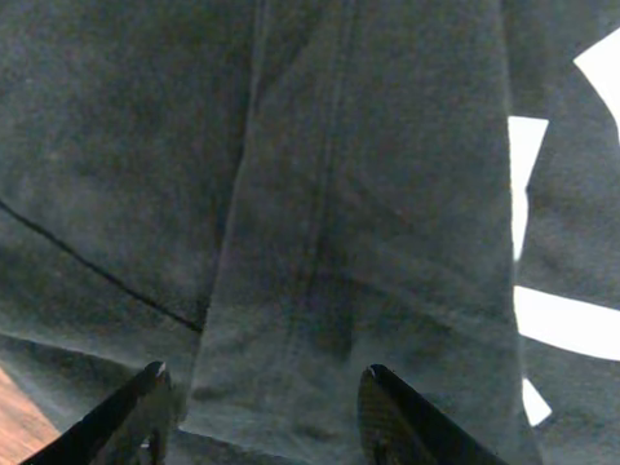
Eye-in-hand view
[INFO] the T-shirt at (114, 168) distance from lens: 115 mm
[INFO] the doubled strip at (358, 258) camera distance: 120 mm
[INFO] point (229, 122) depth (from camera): 117 mm
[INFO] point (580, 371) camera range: 130 mm
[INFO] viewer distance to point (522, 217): 125 mm
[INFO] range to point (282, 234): 118 mm
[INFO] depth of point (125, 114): 114 mm
